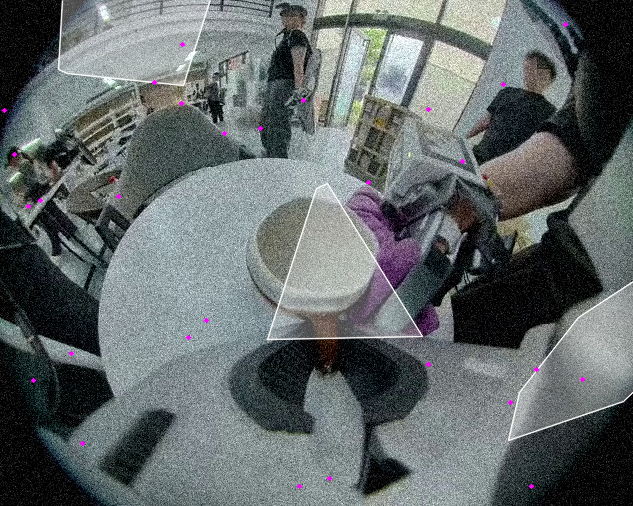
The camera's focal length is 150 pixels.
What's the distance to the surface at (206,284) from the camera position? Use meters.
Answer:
It's 0.142 meters away.
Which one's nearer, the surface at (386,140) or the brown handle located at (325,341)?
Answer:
The brown handle located at (325,341) is closer to the camera.
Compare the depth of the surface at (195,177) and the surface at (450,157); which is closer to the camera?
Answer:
the surface at (450,157)
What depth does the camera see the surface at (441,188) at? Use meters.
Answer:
0.099 meters from the camera.
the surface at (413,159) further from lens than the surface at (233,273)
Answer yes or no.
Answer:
No
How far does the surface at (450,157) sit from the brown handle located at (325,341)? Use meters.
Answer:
About 0.169 meters apart.
